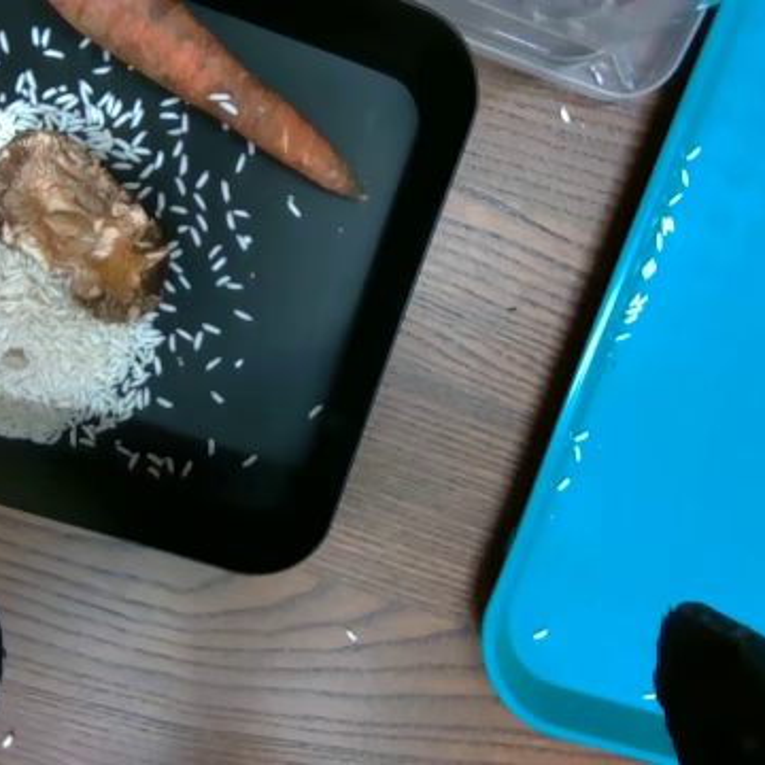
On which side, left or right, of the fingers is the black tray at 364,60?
right
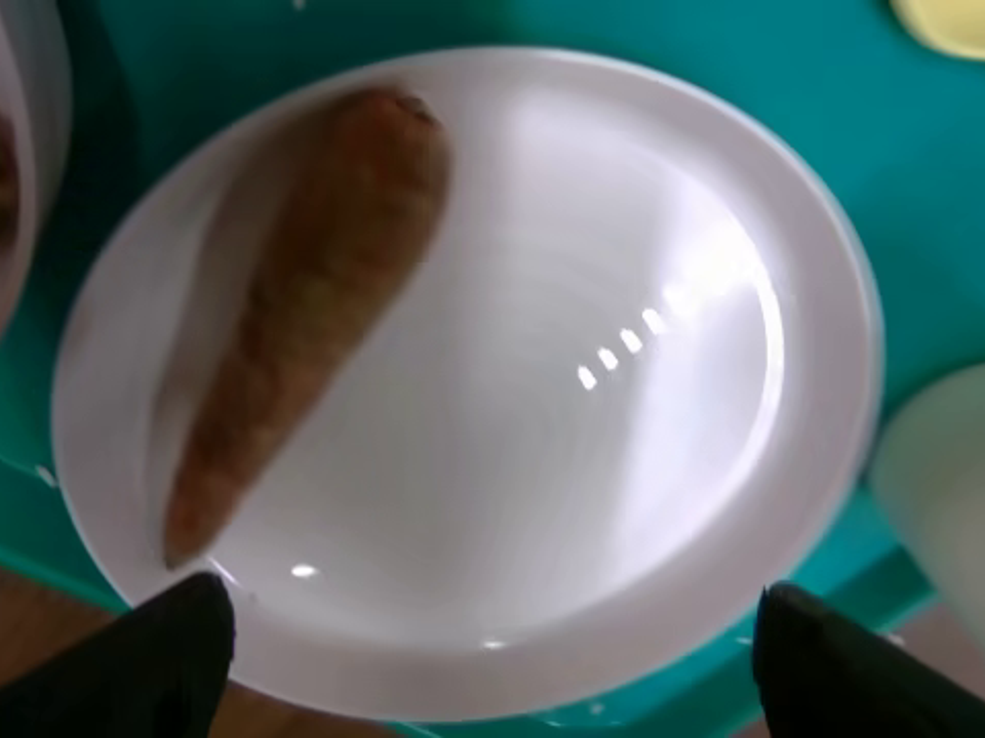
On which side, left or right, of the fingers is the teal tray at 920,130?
right
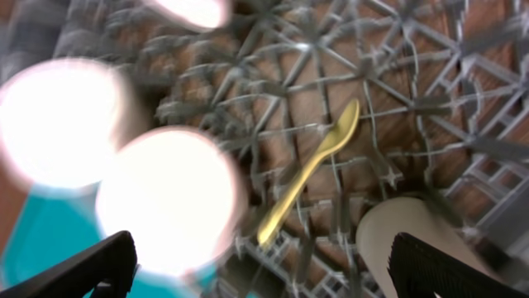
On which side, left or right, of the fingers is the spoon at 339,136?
right
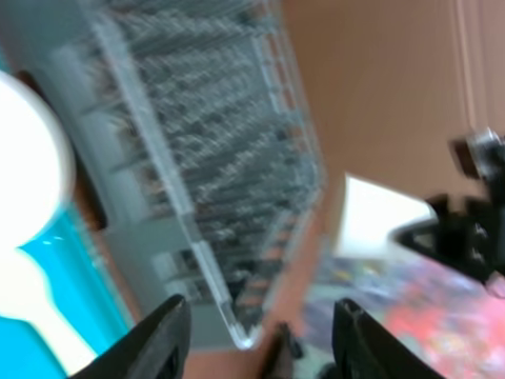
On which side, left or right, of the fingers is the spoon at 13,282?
left
